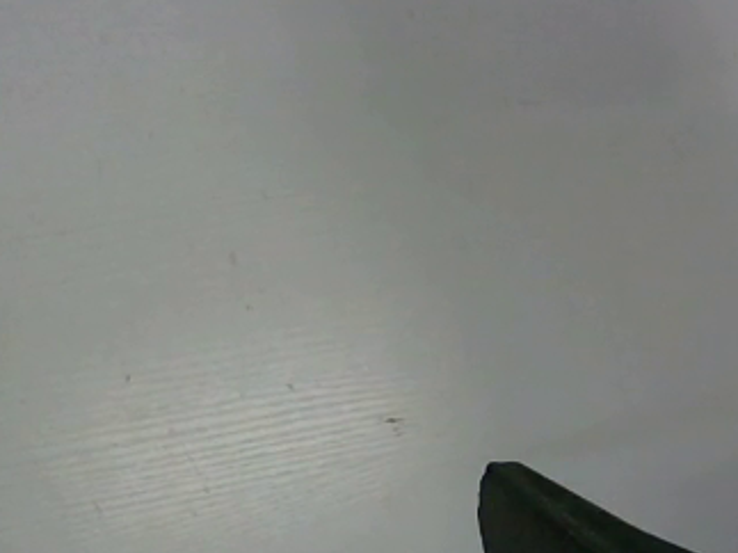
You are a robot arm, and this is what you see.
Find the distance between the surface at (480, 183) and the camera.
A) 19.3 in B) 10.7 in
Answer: A
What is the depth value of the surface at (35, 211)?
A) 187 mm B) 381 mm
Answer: B
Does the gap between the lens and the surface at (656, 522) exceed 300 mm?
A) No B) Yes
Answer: B
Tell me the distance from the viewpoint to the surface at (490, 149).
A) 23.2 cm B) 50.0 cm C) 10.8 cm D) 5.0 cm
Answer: B
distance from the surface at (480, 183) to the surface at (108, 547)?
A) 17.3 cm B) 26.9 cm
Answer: B
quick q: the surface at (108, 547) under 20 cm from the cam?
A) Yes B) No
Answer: B
